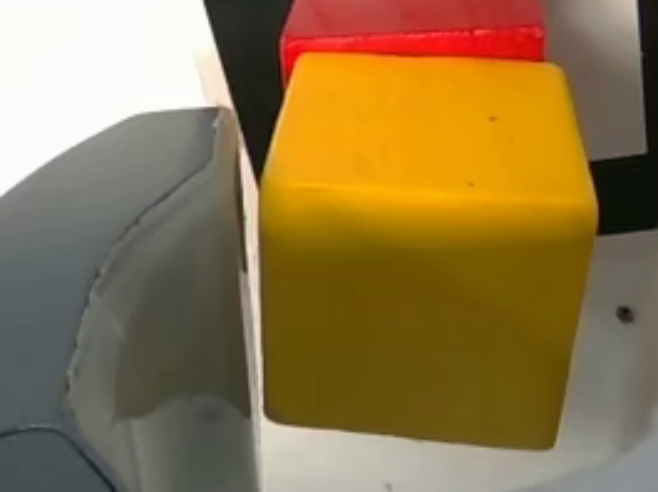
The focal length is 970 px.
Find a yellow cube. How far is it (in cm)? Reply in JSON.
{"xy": [428, 205], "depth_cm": 11.2}
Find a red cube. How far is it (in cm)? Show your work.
Position in the image: (450, 1)
Opposite edges: (288, 21), (543, 1)
Size in the image = √((543 − 288)² + (21 − 1)²) = 256 px
Physical size ≈ 4.0 cm
Depth = focal length × physical size / size in the image = 970 × 4.0 / 256 = 15.2 cm
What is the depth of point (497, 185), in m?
0.112
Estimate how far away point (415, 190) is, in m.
0.113
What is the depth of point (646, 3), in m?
0.175
